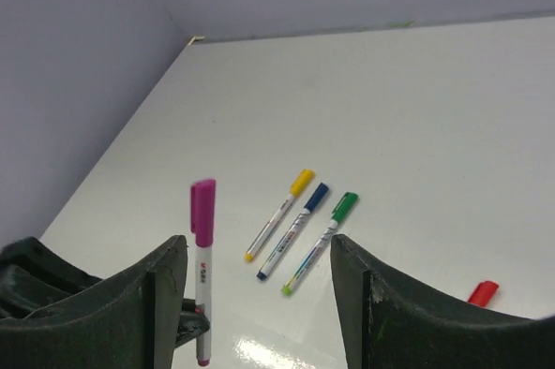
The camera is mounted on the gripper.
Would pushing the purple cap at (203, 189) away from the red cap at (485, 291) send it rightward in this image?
no
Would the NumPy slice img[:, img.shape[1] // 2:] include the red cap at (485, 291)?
yes
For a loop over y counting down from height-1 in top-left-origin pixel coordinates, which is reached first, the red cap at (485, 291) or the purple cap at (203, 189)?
the red cap
